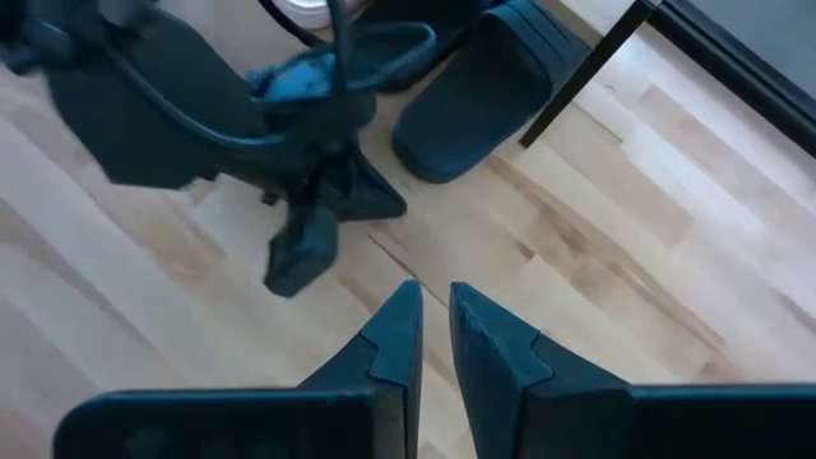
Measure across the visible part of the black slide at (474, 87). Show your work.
True size ≈ 8.2 cm
Opposite edges: (449, 66), (521, 127)
Size in pixels = √((521 − 449)² + (127 − 66)²) = 94 px
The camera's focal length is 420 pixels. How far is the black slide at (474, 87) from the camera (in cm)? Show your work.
Distance = focal length × true size / size in pixels = 420 × 8.2 / 94 = 36.6 cm
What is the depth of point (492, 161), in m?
0.376
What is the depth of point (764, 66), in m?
0.411
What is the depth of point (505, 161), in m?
0.378
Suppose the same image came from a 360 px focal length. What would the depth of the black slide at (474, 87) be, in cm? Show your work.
Distance = focal length × true size / size in pixels = 360 × 8.2 / 94 = 31.4 cm
